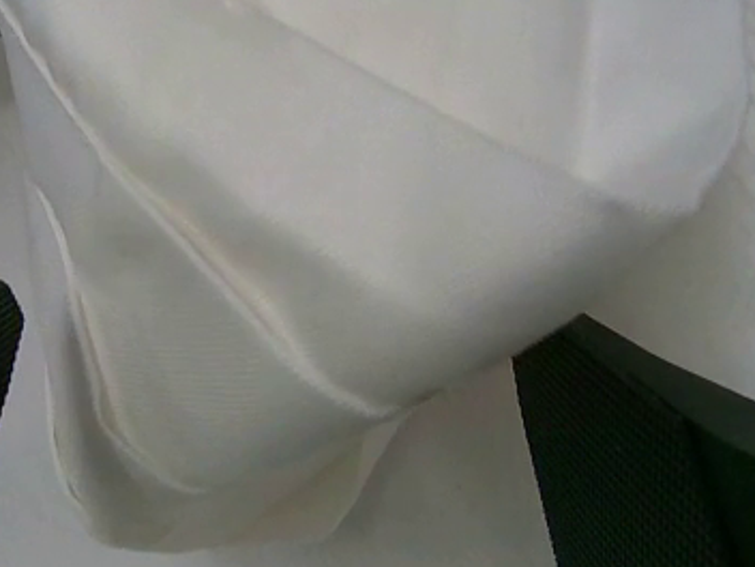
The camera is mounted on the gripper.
<question>In order to align with the fabric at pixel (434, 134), should the arm translate left or right? Format: JSON</question>
<answer>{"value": "right"}</answer>
